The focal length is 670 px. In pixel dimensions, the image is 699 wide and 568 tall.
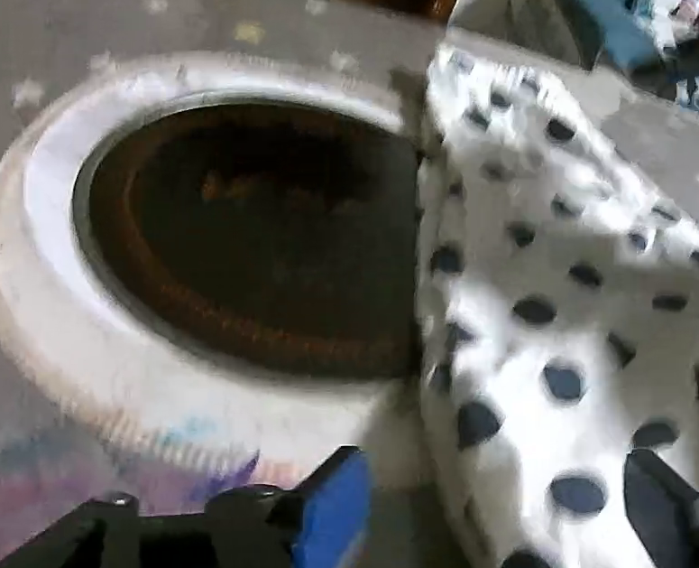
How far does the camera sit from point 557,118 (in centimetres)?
47.0

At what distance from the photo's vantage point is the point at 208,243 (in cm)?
30.6

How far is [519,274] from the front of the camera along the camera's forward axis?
0.324m

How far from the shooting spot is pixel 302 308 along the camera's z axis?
0.954 ft

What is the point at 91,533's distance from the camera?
0.293 feet

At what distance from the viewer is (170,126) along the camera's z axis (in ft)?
1.213

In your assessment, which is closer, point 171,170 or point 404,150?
point 171,170

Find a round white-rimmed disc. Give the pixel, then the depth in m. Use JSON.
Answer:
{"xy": [41, 242], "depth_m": 0.275}

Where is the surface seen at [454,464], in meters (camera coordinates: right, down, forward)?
(0.034, 0.061, 0.221)

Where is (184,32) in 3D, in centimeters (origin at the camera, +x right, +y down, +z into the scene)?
(-12.8, -18.2, 46.3)

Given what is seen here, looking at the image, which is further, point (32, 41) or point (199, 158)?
point (32, 41)

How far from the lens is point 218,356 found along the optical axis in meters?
0.258

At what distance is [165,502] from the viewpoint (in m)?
0.202

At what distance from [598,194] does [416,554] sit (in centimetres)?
28.3

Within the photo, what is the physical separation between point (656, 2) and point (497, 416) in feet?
7.032

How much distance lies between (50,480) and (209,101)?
0.883 feet

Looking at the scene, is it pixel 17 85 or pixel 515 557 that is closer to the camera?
pixel 515 557

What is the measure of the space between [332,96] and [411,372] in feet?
0.780
